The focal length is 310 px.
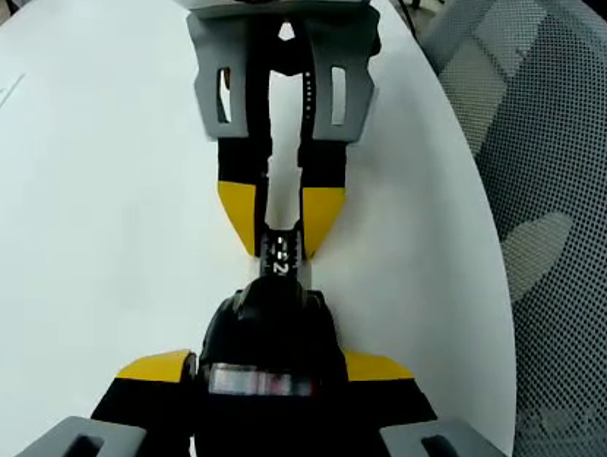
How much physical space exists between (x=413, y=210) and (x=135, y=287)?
0.633ft

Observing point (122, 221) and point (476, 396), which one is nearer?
point (476, 396)

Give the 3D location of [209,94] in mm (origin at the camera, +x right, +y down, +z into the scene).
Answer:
(-45, -66, 137)

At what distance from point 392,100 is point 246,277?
0.634 ft

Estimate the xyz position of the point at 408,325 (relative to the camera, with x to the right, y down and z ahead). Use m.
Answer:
(0.064, 0.059, 0.173)

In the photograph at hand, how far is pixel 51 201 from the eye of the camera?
203 millimetres

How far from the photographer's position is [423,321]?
0.572 feet

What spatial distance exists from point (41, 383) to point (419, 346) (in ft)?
0.836

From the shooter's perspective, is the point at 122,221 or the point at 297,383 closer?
the point at 297,383

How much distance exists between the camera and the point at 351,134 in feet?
0.464

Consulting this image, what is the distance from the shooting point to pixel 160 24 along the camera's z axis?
1.076ft

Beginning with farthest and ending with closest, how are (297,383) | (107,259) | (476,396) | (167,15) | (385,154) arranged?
1. (167,15)
2. (385,154)
3. (107,259)
4. (476,396)
5. (297,383)

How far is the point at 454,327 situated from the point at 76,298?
251 millimetres

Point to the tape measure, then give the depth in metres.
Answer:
[264,418], 0.078 metres

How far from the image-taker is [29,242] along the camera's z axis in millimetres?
185

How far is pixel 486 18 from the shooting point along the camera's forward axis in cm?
21.9

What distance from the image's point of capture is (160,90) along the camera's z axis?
0.258 metres

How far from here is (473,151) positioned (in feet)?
0.830
